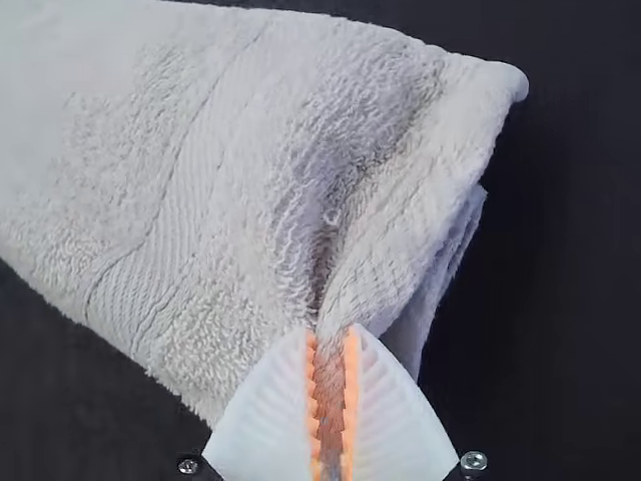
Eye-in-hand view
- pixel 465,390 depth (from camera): 135 millimeters.
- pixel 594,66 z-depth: 141 millimeters.
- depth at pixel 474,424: 132 millimeters.
